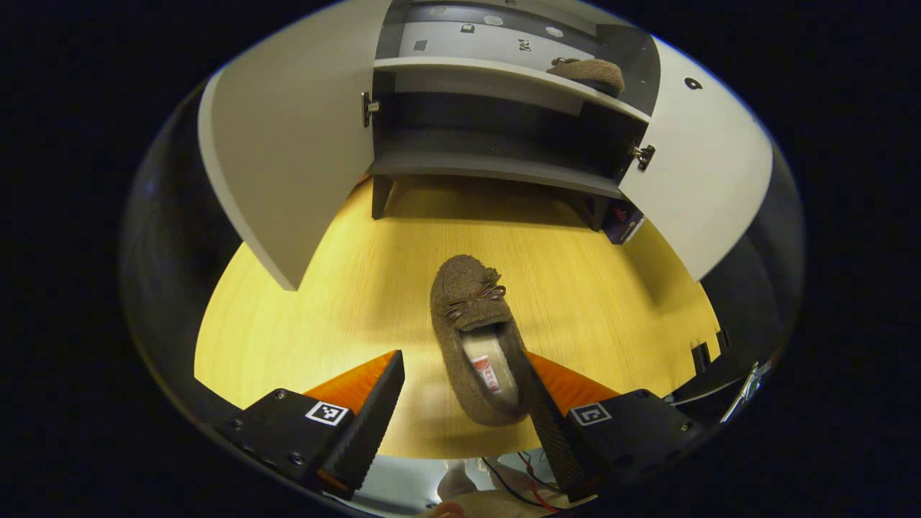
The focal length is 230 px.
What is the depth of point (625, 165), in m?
0.309
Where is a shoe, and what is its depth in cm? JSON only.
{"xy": [475, 326], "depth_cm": 20.9}
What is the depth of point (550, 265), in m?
0.358
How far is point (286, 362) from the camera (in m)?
0.206
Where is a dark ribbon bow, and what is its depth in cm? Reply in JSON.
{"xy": [493, 292], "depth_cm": 23.3}
